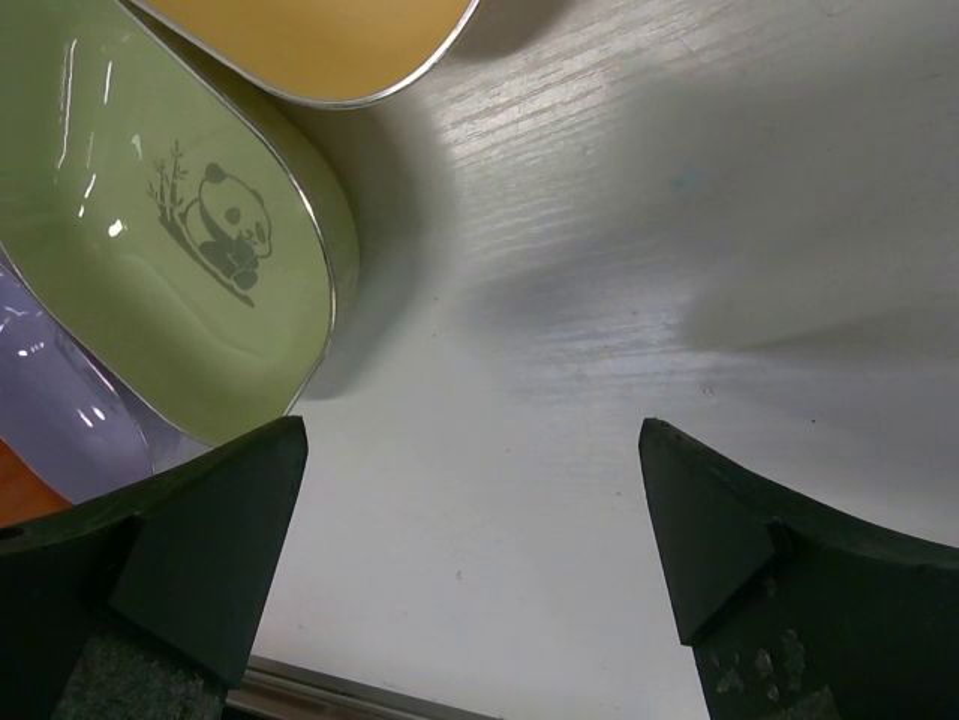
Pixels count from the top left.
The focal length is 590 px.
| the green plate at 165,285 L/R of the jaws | left |
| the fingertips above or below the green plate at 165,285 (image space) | below |
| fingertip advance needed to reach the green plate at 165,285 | 99 millimetres |
